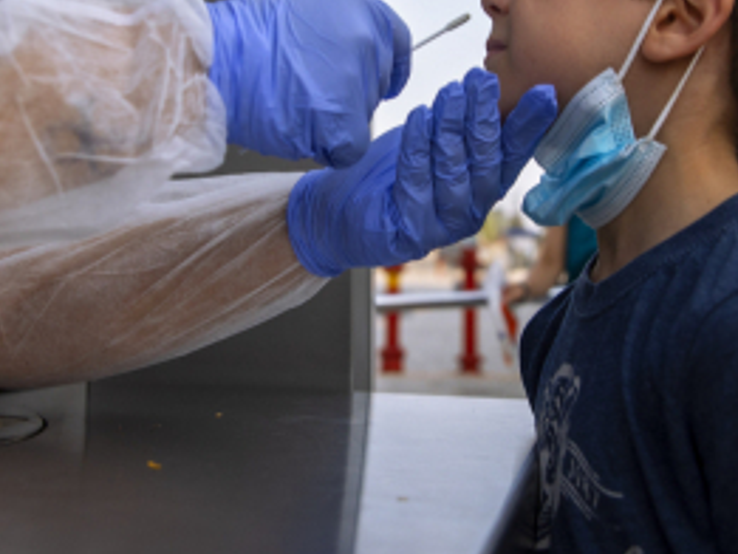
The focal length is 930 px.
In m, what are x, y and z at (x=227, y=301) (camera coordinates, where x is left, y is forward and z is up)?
(0.16, 1.08, -0.02)

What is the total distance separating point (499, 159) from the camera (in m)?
0.93

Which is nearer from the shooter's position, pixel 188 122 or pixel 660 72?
pixel 188 122

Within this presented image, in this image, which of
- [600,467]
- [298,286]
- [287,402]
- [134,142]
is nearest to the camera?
[134,142]

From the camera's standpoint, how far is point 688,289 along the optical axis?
0.83m

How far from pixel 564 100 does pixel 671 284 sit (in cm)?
23

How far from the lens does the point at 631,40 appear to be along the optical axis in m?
0.95

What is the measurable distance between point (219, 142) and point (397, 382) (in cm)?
587

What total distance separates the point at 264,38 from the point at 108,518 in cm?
41

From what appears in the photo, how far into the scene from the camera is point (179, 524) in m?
0.66

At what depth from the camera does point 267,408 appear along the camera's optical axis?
1.28 meters

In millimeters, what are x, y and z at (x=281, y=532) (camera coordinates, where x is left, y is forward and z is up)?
(59, 656, -170)

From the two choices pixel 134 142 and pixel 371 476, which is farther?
pixel 371 476

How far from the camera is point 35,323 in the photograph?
105cm

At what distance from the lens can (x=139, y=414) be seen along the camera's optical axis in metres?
1.22

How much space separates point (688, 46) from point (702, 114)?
75mm

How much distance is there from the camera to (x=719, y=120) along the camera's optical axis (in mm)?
980

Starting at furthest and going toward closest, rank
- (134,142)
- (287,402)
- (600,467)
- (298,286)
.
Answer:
1. (287,402)
2. (298,286)
3. (600,467)
4. (134,142)

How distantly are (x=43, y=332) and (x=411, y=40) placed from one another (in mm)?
517

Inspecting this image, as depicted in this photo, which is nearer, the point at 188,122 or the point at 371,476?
the point at 188,122

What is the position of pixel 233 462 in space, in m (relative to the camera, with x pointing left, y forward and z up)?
(0.13, 0.90, -0.17)

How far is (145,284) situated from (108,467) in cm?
26

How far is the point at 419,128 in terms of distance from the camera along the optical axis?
0.94 metres
